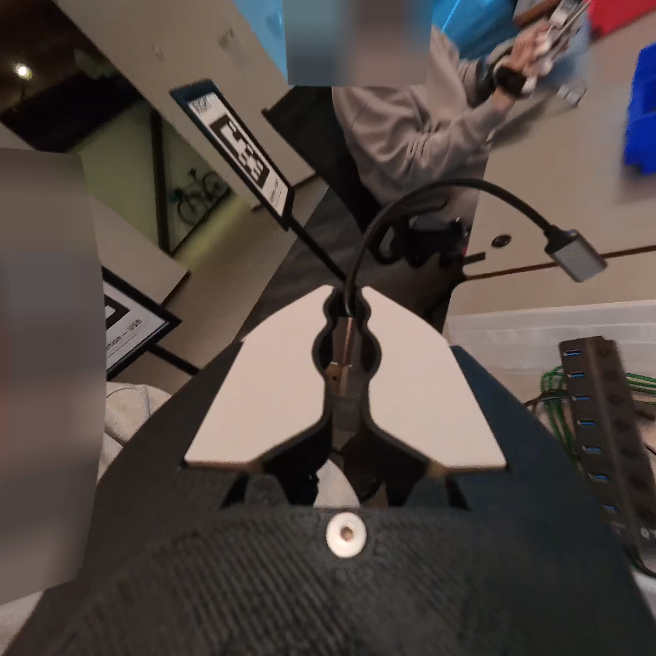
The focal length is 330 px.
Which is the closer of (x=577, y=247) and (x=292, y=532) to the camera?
(x=292, y=532)

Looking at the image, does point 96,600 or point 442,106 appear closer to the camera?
point 96,600

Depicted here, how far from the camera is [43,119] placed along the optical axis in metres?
4.310

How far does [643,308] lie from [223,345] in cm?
287.0

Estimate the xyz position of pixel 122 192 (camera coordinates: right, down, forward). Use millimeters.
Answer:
(-3005, -2019, 4907)

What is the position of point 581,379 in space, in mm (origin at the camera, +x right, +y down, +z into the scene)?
(242, 48, 300)

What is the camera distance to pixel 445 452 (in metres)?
0.067

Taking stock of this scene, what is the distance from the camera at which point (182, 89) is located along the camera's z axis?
0.584 m

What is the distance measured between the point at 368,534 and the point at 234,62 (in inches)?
178.86

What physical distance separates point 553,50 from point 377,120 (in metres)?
0.396

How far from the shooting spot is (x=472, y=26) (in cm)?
371.0

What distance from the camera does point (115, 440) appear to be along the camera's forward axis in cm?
41.2

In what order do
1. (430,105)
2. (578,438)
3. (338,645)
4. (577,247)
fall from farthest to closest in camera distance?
(430,105), (578,438), (577,247), (338,645)

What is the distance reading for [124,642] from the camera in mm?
44

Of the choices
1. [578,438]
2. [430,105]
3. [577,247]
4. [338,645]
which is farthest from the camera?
[430,105]

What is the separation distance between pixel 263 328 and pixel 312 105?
1103mm

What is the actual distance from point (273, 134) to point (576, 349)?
446.2 cm

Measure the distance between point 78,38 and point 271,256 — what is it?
12.961ft

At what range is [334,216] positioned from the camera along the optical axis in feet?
10.089

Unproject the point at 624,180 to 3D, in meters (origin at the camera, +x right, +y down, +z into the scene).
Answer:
(0.469, -0.234, 0.472)

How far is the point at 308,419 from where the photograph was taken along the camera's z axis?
75 mm

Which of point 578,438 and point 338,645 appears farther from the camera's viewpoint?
point 578,438

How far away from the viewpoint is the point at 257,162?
0.757 m
